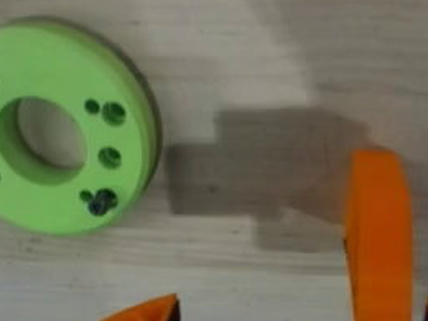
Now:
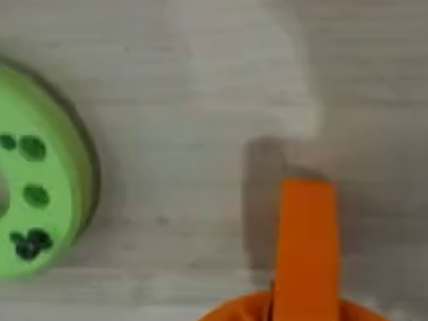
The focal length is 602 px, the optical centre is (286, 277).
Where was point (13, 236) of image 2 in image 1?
[83, 194]
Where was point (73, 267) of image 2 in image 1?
[124, 228]
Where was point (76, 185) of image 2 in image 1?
[147, 150]
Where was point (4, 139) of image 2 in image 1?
[89, 104]
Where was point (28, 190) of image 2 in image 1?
[104, 152]
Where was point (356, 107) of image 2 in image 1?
[391, 97]
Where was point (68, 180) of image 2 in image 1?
[141, 144]
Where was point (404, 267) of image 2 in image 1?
[418, 240]
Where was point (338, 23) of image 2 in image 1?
[383, 24]
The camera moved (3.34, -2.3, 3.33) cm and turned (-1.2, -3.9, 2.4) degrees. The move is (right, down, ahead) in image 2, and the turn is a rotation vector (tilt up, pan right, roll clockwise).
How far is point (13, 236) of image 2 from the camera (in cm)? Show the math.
In image 1: (83, 194)
Lens distortion: small
With the camera's turn undone = (83, 194) rotated by (1.2, 3.9, -2.4) degrees = (124, 191)
Shift in x = 124 - 13 = 111 px
Pixels from centre = 124 - 286 = -162 px
Depth = (focal length * move right - pixels from centre * move ahead) / shift = (602 * 3.34 - (-162) * 3.33) / 111 = (2010.68 - (-539.46)) / 111 = 2550.14 / 111 = 23.0 cm
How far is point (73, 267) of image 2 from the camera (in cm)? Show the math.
In image 1: (124, 228)
Lens distortion: small
With the camera's turn undone = (124, 228) rotated by (1.2, 3.9, -2.4) degrees = (165, 222)
Shift in x = 165 - 73 = 92 px
Pixels from centre = 165 - 286 = -121 px
Depth = (focal length * move right - pixels from centre * move ahead) / shift = (602 * 3.34 - (-121) * 3.33) / 92 = (2010.68 - (-402.93)) / 92 = 2413.61 / 92 = 26.2 cm
